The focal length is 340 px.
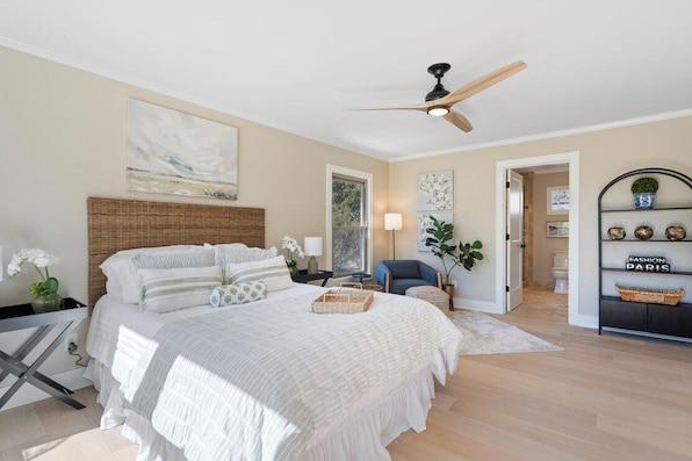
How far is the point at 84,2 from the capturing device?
6.22 ft

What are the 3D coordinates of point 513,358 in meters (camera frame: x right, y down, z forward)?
(1.62, 1.23, 3.28)

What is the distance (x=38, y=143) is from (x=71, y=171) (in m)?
0.26

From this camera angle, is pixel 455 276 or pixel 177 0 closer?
pixel 177 0

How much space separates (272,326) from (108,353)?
4.06 feet

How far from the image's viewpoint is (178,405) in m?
1.52

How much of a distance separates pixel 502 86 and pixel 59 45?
11.5ft

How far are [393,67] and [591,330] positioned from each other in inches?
156

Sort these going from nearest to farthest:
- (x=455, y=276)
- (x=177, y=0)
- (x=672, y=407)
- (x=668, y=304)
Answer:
(x=177, y=0)
(x=672, y=407)
(x=668, y=304)
(x=455, y=276)

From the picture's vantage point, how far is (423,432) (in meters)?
2.09

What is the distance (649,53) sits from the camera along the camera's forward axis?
2467 millimetres

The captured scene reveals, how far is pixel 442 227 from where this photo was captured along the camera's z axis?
5263 mm

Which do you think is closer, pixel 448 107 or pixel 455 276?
pixel 448 107

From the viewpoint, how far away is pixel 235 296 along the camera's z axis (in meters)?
2.43

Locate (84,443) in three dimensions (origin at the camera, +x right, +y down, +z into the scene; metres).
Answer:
(-1.52, 1.23, 1.94)

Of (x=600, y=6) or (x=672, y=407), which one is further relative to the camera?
(x=672, y=407)

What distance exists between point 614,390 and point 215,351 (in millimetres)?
2958

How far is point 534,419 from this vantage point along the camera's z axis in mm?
2235

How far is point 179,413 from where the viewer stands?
4.94ft

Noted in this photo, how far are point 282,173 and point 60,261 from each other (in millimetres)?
2321

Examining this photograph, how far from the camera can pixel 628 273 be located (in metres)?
4.02

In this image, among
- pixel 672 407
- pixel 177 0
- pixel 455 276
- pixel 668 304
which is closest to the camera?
pixel 177 0

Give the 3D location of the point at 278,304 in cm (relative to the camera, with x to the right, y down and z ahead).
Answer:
(-48, 52, 238)
